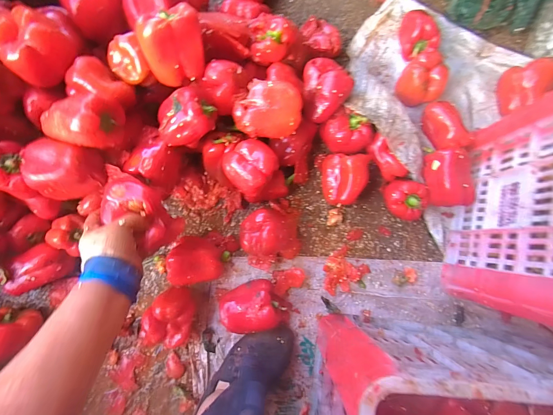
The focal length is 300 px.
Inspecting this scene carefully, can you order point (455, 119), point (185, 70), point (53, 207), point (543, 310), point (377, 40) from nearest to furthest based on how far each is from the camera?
1. point (543, 310)
2. point (185, 70)
3. point (53, 207)
4. point (455, 119)
5. point (377, 40)

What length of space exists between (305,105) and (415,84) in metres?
0.224

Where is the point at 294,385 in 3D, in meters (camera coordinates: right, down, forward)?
(0.035, 0.342, 0.573)

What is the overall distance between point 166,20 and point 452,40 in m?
0.585

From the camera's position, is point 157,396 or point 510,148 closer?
point 510,148

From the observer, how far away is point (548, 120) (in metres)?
0.428

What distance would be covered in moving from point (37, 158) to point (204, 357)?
0.431 meters

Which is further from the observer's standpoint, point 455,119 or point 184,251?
point 455,119

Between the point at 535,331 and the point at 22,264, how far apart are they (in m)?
0.957

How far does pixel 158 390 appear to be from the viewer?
557mm

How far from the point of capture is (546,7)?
63.3 cm

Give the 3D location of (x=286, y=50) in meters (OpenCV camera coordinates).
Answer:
(0.018, -0.276, 0.523)

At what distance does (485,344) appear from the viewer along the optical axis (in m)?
0.512

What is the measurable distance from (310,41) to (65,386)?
63.8cm

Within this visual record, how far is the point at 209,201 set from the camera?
0.592 metres

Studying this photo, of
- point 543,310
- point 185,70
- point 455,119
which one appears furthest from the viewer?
point 455,119

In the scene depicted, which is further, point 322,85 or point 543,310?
point 322,85

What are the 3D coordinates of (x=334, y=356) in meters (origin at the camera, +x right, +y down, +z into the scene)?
(0.087, 0.223, 0.444)

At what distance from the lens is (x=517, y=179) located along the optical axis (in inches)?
18.38

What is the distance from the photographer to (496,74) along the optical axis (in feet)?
2.080

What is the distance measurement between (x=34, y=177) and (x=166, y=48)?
0.263m

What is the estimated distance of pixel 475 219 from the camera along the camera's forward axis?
540mm

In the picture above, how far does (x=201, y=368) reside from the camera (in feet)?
1.830
